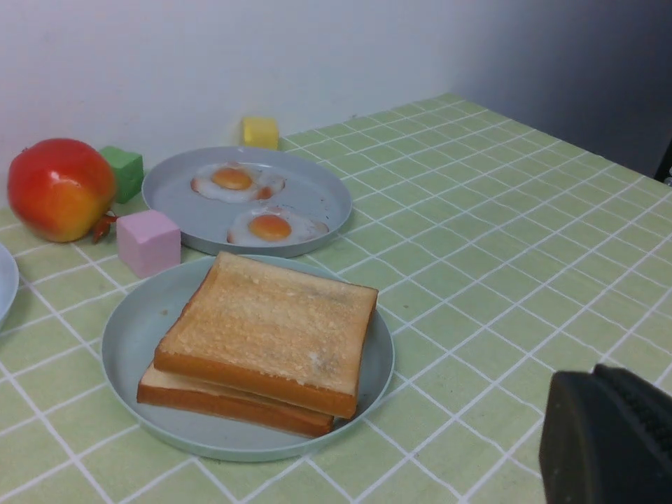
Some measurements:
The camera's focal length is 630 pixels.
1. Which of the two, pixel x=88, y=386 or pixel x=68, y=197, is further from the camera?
pixel x=68, y=197
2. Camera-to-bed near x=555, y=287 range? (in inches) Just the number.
No bed in this image.
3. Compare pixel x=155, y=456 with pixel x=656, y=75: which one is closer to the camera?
pixel x=155, y=456
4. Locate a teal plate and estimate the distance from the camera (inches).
x=131, y=337, 16.4 inches
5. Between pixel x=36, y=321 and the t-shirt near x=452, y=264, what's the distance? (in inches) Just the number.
Not in the image.
